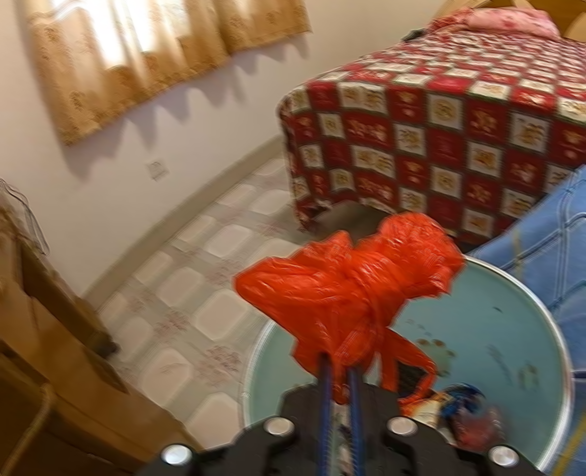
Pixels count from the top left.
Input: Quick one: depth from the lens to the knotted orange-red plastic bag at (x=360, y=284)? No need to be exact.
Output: 12cm.
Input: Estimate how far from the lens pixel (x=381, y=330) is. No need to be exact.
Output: 11cm.
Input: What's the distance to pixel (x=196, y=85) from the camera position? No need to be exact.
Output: 153cm.
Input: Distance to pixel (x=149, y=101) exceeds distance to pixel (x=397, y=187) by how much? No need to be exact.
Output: 46cm.
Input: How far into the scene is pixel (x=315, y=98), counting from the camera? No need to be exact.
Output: 90cm.
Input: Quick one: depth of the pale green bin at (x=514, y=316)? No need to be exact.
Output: 21cm.
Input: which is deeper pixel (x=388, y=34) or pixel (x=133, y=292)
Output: Pixel (x=388, y=34).
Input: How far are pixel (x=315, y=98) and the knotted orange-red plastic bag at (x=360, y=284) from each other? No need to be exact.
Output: 90cm.
